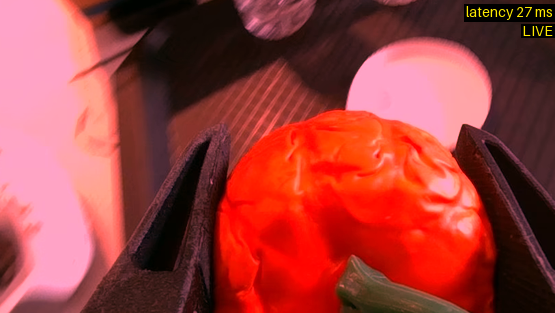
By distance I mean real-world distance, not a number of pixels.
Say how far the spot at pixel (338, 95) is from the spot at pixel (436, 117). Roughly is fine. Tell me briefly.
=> roughly 8 cm
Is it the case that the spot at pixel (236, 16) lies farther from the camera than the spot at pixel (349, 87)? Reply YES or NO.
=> YES
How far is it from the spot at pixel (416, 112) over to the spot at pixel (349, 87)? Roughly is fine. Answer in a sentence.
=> My estimate is 6 cm.
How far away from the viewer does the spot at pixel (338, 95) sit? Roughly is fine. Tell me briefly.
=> Looks like 35 cm.
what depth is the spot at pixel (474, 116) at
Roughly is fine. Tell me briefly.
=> Somewhere near 30 cm.
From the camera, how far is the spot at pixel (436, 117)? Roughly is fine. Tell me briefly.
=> 31 cm or so.
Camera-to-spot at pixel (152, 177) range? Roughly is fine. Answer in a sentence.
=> The depth is 34 cm.
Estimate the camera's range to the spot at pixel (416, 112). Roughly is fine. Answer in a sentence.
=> That's 31 cm.
